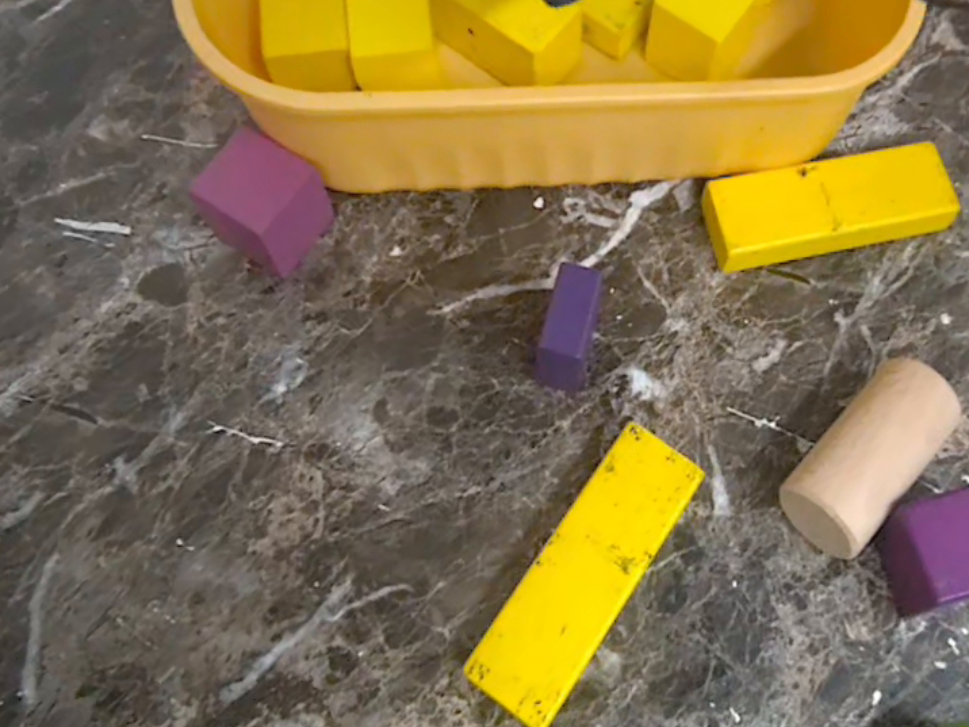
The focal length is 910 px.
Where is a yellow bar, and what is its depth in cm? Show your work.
Position in the image: (528, 664)
Opposite edges: (501, 704), (668, 446)
Size in pixels = √((668 − 501)² + (704 − 446)²) = 307 px
True size ≈ 8.8 cm
Distance from the camera = focal length × true size ÷ size in pixels = 910 × 8.8 ÷ 307 = 26.1 cm
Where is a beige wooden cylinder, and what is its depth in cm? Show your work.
Position in the image: (880, 444)
Opposite edges: (806, 537), (936, 372)
Size in pixels = √((936 − 806)² + (537 − 372)²) = 210 px
True size ≈ 6.5 cm
Distance from the camera = focal length × true size ÷ size in pixels = 910 × 6.5 ÷ 210 = 28.2 cm
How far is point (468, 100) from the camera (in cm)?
27.2
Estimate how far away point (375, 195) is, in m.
0.336
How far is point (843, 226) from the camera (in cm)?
32.9
